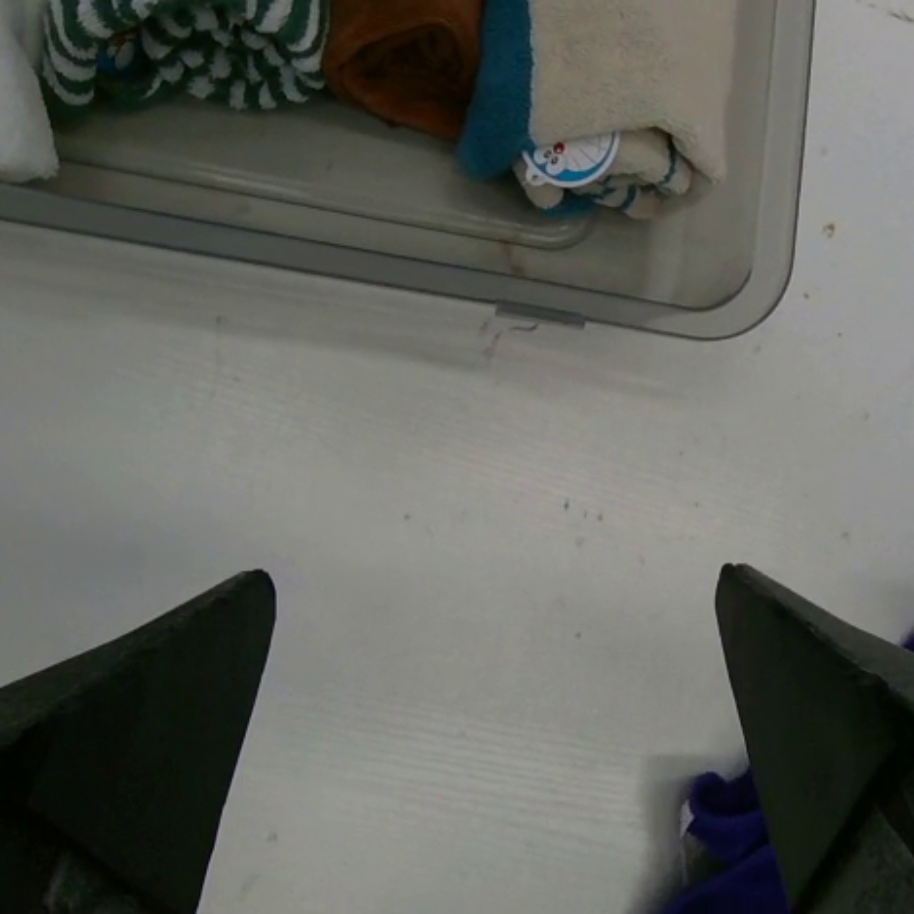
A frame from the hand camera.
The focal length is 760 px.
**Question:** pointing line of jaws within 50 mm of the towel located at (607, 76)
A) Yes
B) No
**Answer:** A

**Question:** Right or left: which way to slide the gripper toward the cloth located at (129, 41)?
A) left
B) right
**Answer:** A

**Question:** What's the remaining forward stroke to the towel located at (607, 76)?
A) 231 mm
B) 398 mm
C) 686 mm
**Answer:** A

